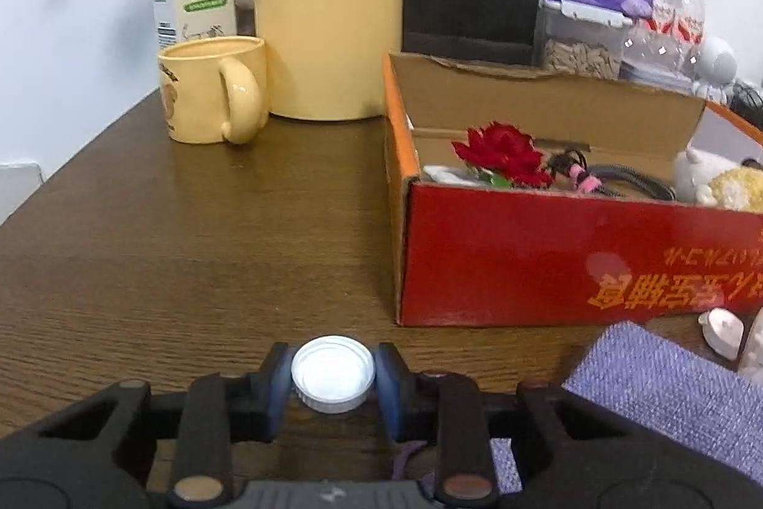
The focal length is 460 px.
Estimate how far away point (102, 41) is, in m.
0.619
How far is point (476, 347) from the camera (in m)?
0.188
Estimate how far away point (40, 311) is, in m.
0.206
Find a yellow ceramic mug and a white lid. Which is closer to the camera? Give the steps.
Yellow ceramic mug: pixel (213, 80), depth ≈ 34.0 cm
White lid: pixel (333, 369), depth ≈ 13.9 cm
Comparison: 13.9 < 34.0
Closer to the camera: white lid
